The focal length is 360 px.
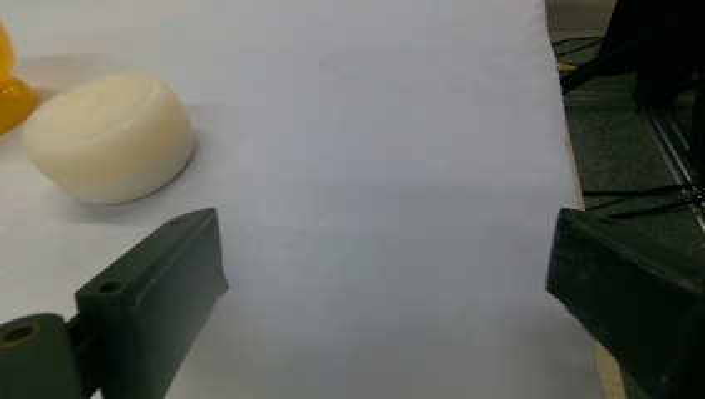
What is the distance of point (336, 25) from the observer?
26.2 cm

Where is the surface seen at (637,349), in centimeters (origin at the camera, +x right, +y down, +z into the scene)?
(5.4, 2.9, 6.8)

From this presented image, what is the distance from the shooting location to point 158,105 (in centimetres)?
16.0

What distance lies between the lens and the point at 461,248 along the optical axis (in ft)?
0.440

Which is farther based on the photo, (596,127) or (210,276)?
(596,127)

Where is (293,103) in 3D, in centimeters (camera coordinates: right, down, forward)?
(-3.3, -5.4, 20.5)

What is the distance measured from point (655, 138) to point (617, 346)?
3.604ft

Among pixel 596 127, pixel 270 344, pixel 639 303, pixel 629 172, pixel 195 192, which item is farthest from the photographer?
pixel 596 127

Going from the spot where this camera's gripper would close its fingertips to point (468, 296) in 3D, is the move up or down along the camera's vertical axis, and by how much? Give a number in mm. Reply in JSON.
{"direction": "down", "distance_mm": 27}

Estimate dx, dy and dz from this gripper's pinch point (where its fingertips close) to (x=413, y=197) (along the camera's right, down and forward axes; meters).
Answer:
(0.017, -0.007, 0.040)

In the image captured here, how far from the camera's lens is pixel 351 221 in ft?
0.485

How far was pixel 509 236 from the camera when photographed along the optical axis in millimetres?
135

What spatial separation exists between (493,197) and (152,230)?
0.145m

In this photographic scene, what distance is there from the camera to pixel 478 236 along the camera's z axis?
5.38 inches

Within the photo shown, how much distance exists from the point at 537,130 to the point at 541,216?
51mm

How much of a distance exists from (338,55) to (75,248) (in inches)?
6.99

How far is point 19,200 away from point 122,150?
82mm

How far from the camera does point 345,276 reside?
132 millimetres

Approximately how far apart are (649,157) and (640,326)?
104.2 centimetres

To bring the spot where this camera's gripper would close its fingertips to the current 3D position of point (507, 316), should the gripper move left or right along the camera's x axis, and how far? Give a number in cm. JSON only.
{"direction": "right", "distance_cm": 4.2}

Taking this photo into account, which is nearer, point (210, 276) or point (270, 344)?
point (210, 276)

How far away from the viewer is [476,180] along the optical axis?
0.505 feet

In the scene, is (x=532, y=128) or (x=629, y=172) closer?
(x=532, y=128)

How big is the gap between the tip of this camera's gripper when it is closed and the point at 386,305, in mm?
32

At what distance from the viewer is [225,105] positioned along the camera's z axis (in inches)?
8.37

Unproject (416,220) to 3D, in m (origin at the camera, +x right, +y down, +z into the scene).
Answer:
(0.026, 0.008, 0.145)

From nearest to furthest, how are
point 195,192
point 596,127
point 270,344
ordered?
point 270,344
point 195,192
point 596,127
